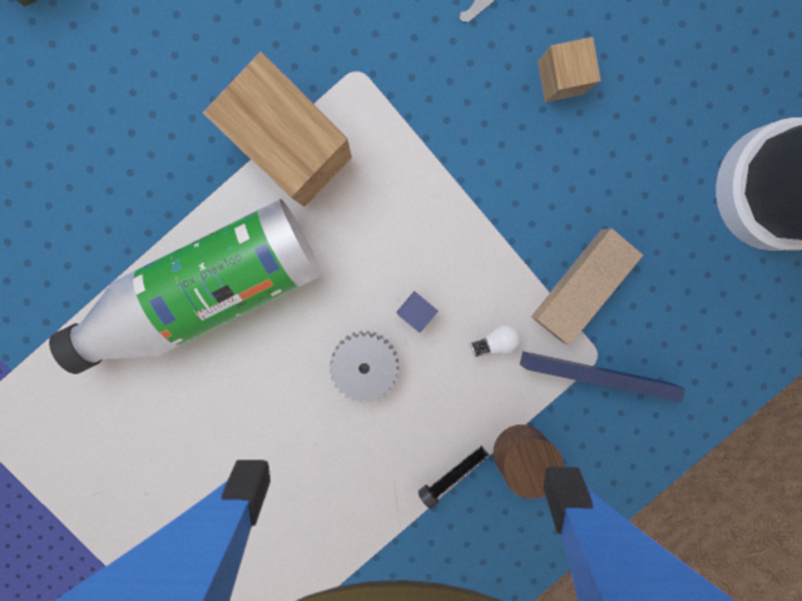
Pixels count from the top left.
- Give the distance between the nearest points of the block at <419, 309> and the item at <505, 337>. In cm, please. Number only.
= 3.3
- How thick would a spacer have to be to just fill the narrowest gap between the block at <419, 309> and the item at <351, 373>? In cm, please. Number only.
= 1.9
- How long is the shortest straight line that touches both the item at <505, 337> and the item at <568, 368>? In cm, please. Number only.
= 0.8
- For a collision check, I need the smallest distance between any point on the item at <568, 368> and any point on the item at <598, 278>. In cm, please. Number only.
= 1.2
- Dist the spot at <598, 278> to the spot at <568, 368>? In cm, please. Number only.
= 6.5
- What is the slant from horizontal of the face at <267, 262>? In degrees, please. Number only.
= 14
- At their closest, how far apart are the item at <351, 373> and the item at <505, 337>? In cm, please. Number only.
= 5.1
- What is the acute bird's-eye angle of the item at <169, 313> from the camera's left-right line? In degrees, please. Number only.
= 26
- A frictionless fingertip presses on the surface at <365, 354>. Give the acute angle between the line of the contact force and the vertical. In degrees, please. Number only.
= 0
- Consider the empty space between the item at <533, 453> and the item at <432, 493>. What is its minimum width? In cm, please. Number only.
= 0.4
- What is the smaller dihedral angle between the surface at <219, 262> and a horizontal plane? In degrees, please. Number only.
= 12
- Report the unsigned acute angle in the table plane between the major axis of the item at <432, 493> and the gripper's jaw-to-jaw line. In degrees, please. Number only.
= 40
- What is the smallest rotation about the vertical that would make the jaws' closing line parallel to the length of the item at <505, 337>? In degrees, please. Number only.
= 19
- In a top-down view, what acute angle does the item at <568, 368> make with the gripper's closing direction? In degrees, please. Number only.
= 12
